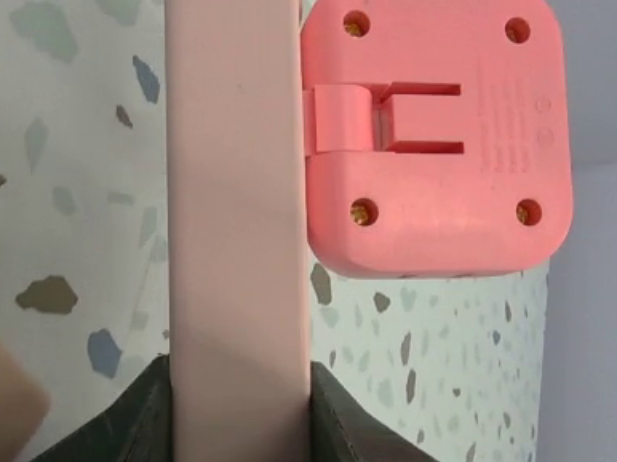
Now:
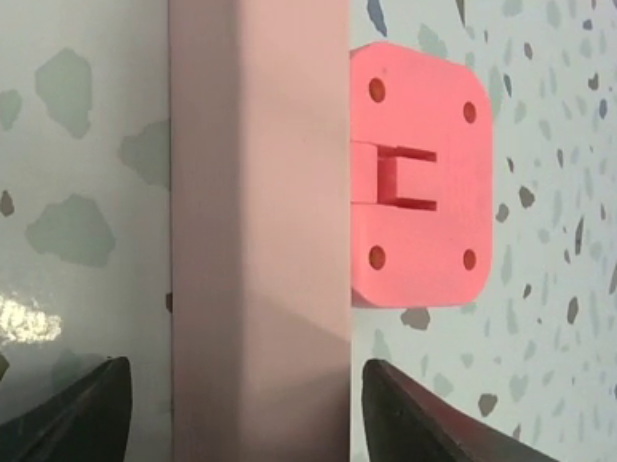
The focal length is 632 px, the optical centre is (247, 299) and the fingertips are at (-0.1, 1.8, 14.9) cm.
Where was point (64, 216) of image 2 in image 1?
[39, 15]
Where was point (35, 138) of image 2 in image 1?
out of view
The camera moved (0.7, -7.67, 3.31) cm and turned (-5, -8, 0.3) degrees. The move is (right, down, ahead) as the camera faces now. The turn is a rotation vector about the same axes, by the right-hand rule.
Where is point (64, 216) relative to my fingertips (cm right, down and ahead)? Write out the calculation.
In image 1: (39, 15)
Lens distortion: small
With the camera's turn undone = (39, 15) rotated by (5, 8, -0.3) degrees = (125, -41)
Disparity in y = -41 - 216 = -257 px
Pixels from centre = -41 - 299 = -340 px
Depth = (focal length * move down - pixels from centre * move ahead) / disparity = (632 * (-7.67) - (-340) * 3.31) / (-257) = (-4847.44 - (-1125.4)) / (-257) = -3722.04 / (-257) = 14.5 cm
Right of the camera = (x - centre x) * depth / focal length = (64 - 247) * 14.5 / 632 = -4.2 cm
Down from the camera = (y - centre y) * depth / focal length = (216 - 299) * 14.5 / 632 = -1.9 cm
From the fingertips = (right, down, depth) - fingertips = (-4.2, -1.9, 14.5) - (-0.1, 1.8, 14.9) = (-4.1, -3.7, -0.4) cm
Is that point where the fingertips would close? no
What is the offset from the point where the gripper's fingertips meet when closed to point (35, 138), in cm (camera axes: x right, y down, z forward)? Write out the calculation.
In image 1: out of view, so can't triangulate
Estimated depth: about 13.7 cm
Right of the camera = (x - centre x) * depth / focal length = (35 - 247) * 13.7 / 632 = -4.6 cm
Down from the camera = (y - centre y) * depth / focal length = (138 - 299) * 13.7 / 632 = -3.5 cm
From the fingertips = (right, down, depth) - fingertips = (-4.6, -3.5, 13.7) - (-0.1, 1.8, 14.9) = (-4.5, -5.3, -1.2) cm
Is that point where the fingertips would close? no
